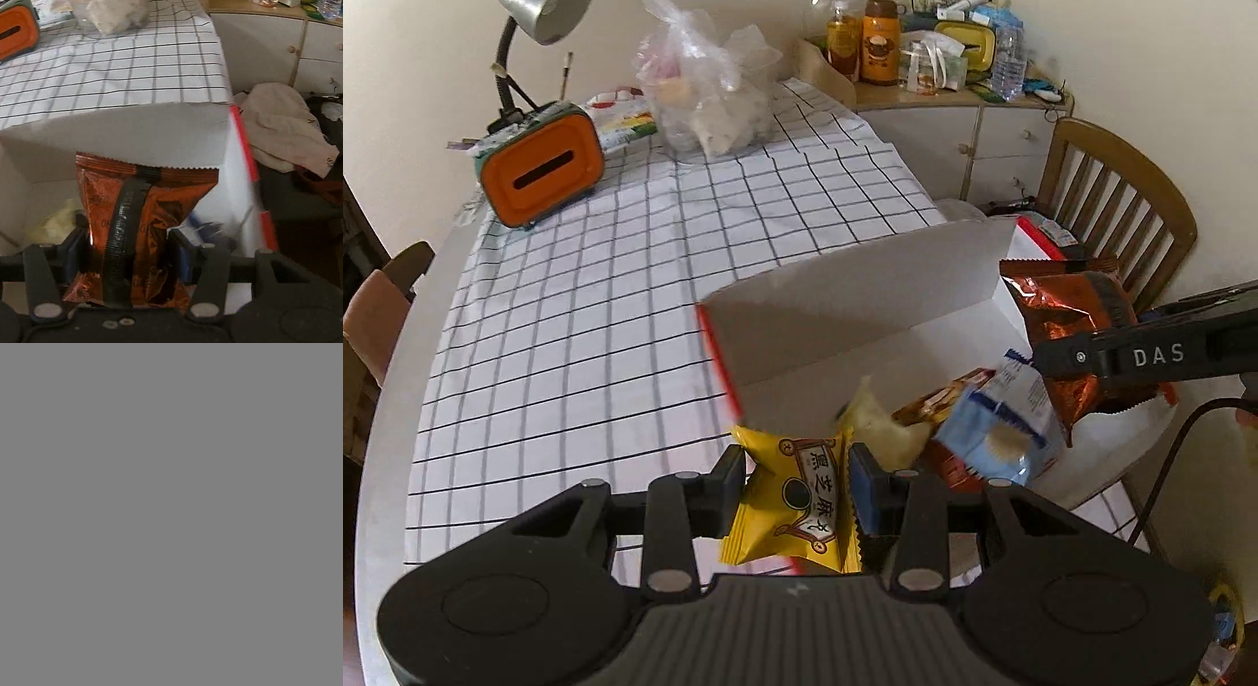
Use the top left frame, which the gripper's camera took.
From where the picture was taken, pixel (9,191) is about 28.5 cm away.
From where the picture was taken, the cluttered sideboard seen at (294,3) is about 61.5 cm away.
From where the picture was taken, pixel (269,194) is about 65.0 cm away.
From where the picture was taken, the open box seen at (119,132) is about 28.7 cm away.
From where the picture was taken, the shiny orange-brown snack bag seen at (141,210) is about 10.6 cm away.
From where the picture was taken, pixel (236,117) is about 25.5 cm away.
